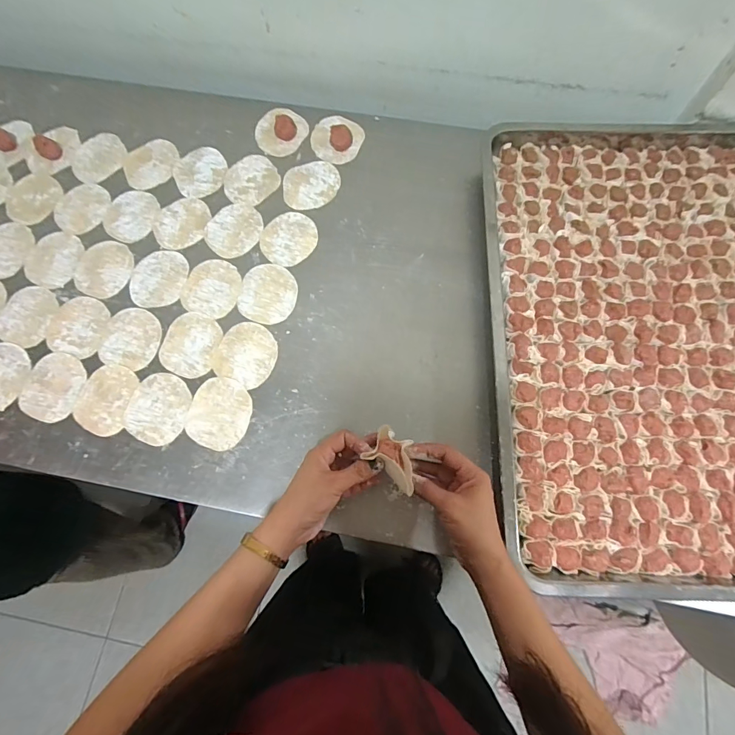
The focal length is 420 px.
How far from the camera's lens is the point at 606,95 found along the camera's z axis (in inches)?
23.54

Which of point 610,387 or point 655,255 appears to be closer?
point 610,387

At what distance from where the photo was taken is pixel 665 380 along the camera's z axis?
1.595 ft

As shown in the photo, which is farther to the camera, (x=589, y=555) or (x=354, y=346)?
(x=354, y=346)

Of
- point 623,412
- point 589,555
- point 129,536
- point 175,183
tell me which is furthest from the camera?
point 129,536

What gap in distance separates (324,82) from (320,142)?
83 mm

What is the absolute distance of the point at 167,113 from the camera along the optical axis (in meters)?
0.643

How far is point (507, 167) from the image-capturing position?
0.573 meters

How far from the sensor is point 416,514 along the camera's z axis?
1.565ft

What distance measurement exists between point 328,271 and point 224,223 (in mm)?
167

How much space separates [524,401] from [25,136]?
0.796m

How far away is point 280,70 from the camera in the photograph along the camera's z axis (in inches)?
24.29

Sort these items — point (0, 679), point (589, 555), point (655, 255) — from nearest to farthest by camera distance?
point (589, 555) → point (655, 255) → point (0, 679)

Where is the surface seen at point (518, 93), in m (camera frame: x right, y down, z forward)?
(0.220, -0.401, 0.612)

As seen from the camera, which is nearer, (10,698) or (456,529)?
(456,529)

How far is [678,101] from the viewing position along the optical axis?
22.71 inches

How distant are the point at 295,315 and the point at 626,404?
40.9 cm

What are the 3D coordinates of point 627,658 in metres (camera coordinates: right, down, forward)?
(0.664, 0.745, 1.072)

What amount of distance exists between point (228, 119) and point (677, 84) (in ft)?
2.072

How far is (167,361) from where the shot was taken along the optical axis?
532 millimetres

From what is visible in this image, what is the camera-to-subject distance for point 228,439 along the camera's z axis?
0.504m

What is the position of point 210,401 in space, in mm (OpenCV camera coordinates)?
(-194, 42, 517)

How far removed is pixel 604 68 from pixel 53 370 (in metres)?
0.828
